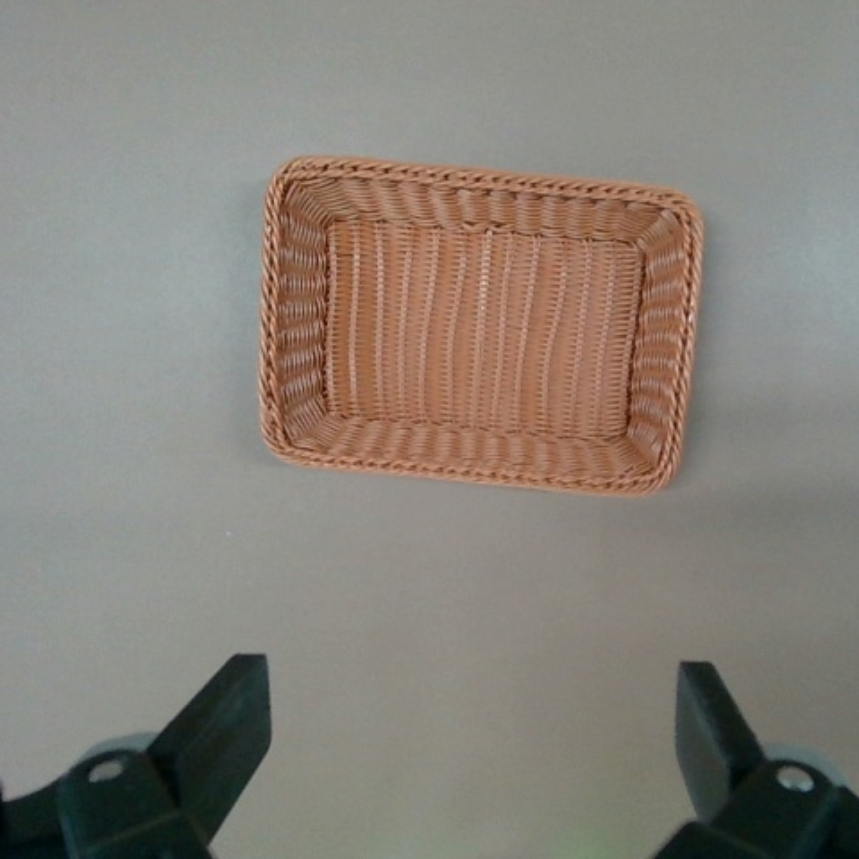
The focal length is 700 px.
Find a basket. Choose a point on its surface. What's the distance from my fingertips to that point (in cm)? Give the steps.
Where the fingertips would meet: at (473, 699), depth ≈ 16.4 cm
Basket: at (485, 326), depth ≈ 60.8 cm
Ahead = object depth - fingertip depth = 60.8 - 16.4 = 44.4 cm
Right of the fingertips ≈ -1.7 cm
Down from the fingertips ≈ -15.9 cm
Total distance = sqrt(ahead^2 + right^2 + down^2) = sqrt(44.4^2 + (-1.7)^2 + (-15.9)^2) = 47.2 cm
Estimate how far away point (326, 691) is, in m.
0.66
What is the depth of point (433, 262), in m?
0.60
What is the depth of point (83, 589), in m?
0.65
